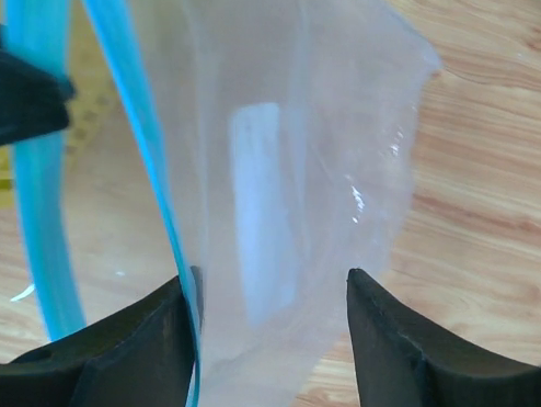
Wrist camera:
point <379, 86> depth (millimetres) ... 370
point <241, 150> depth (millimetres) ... 361
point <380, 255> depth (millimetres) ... 361
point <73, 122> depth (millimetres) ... 304
